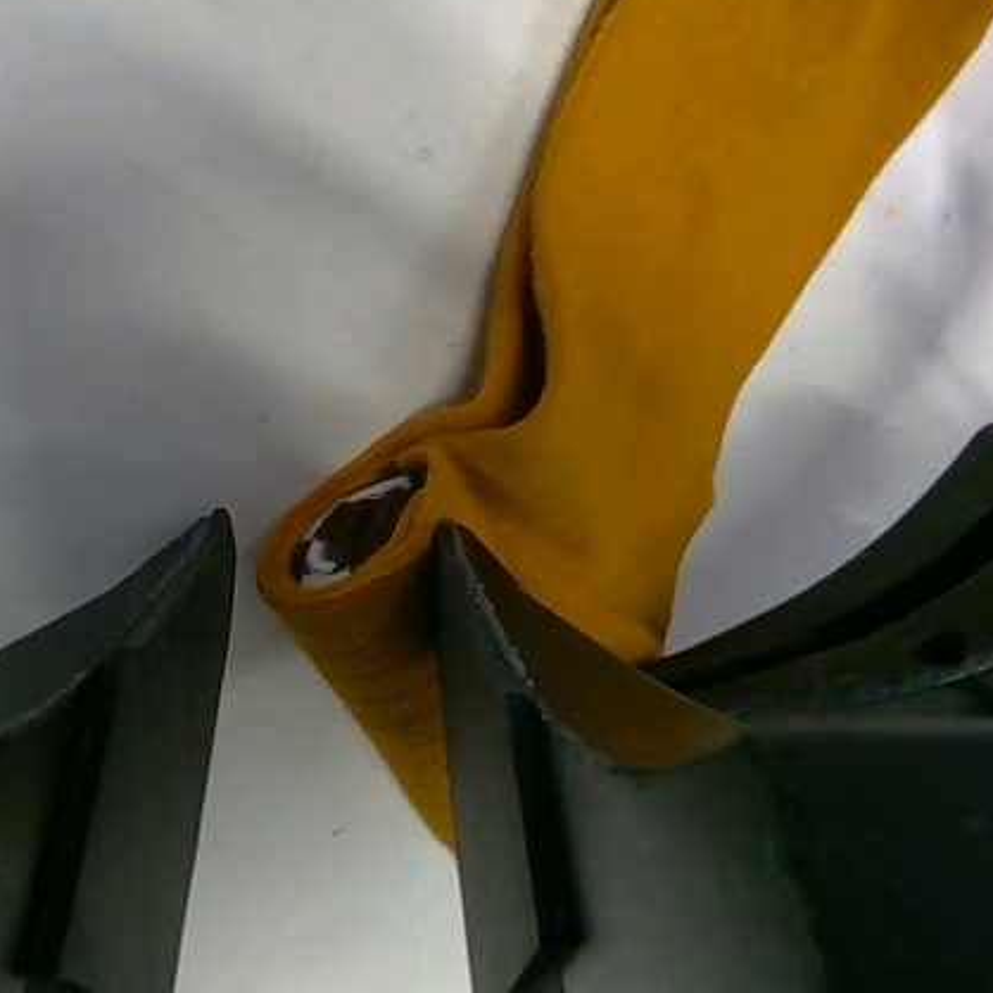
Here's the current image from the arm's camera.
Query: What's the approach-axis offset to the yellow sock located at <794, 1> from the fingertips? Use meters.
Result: 0.084 m.
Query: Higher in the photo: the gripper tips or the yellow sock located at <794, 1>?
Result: The yellow sock located at <794, 1>.
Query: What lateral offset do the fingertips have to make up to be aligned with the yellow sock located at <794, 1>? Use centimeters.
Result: Right: 8.1 cm.
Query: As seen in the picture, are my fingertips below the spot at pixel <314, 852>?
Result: No.
